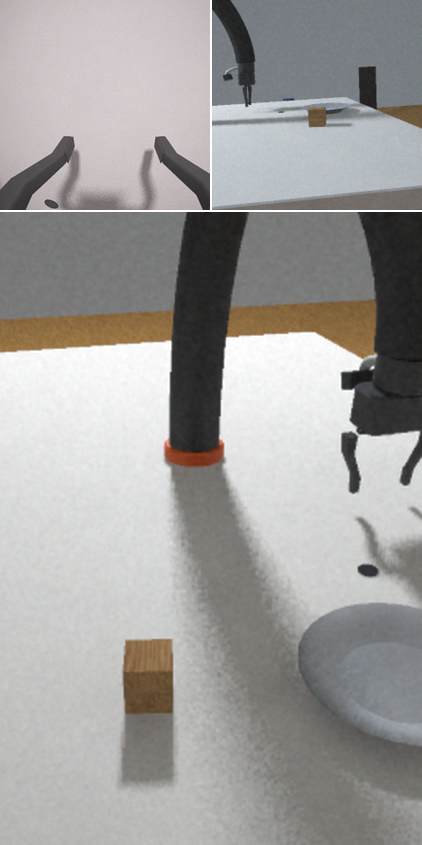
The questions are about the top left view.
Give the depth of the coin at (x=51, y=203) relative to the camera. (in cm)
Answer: ~19.1 cm
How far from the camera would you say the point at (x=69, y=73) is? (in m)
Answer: ~0.133 m
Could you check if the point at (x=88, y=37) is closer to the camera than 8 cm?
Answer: Nope
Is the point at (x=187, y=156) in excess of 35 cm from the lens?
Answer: Nope
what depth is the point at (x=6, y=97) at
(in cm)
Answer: ~14.5 cm
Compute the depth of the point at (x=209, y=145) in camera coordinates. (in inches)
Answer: ~5.7 in
